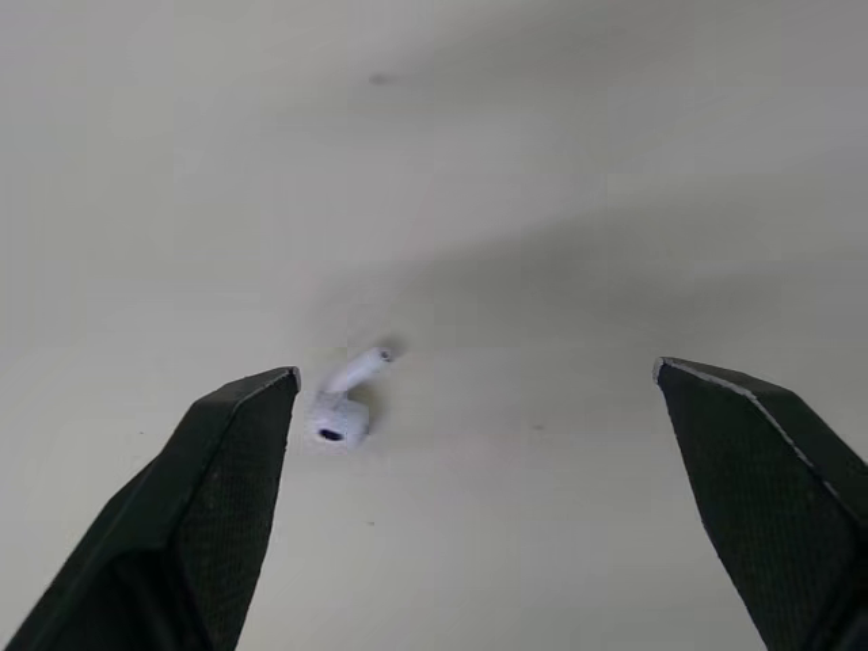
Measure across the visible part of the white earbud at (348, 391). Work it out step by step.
Real size: about 2.6 cm
Edge pixels: (332, 442), (361, 356)
Apparent size = sqrt((361 - 332)^2 + (442 - 356)^2) = 91 px
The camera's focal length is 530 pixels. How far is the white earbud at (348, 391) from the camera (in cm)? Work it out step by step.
Distance from the camera = focal length * real size / apparent size = 530 * 2.6 / 91 = 15.1 cm
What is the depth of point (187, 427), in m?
0.070
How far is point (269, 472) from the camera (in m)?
0.087
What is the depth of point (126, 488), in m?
0.062
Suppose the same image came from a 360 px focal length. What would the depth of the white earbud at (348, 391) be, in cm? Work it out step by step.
Distance from the camera = focal length * real size / apparent size = 360 * 2.6 / 91 = 10.3 cm
